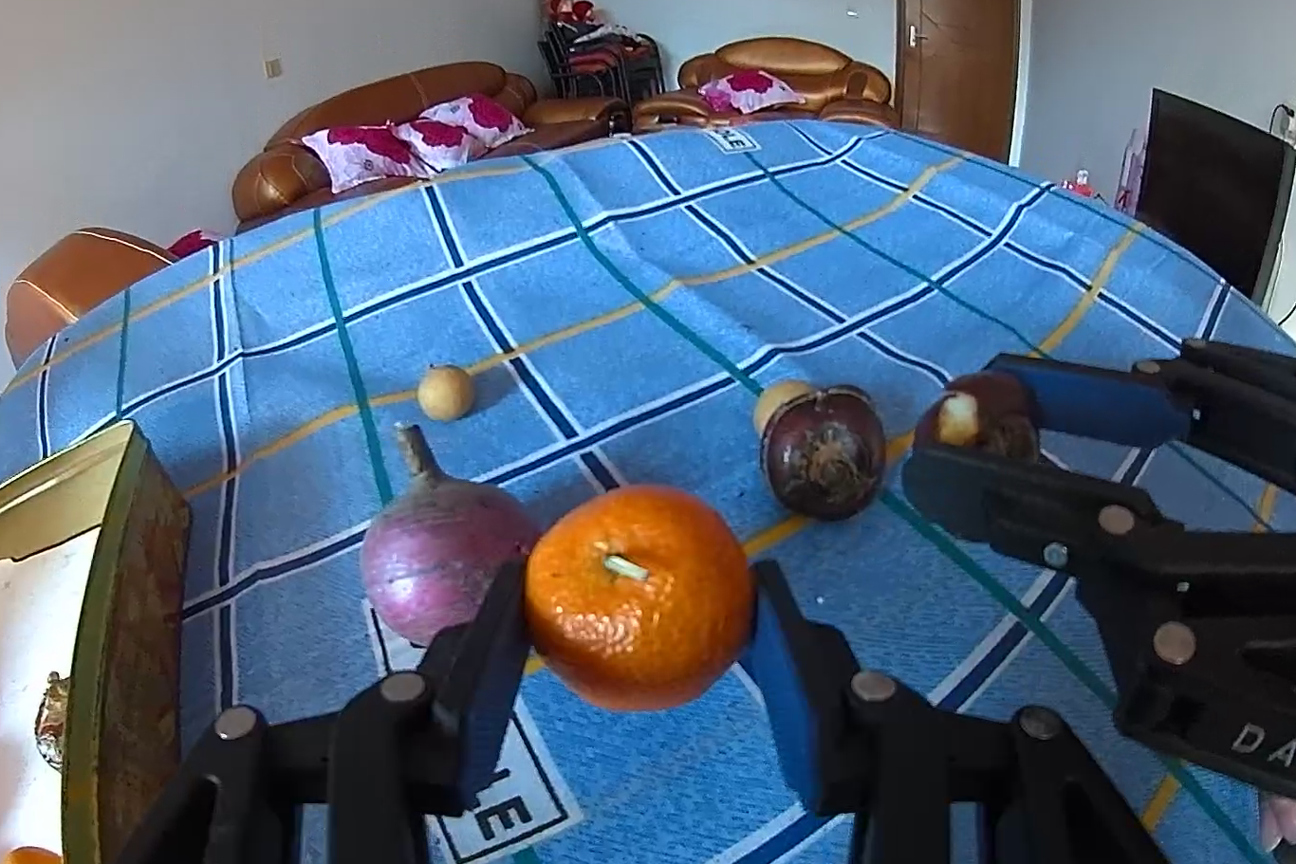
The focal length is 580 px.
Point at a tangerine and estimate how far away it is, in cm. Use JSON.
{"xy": [639, 597], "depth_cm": 9.5}
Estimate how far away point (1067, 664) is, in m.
0.128
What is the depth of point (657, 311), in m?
0.296
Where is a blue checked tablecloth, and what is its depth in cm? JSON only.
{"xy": [657, 275], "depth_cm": 31.6}
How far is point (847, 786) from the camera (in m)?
0.062
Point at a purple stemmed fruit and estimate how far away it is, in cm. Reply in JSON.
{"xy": [438, 560], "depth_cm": 13.9}
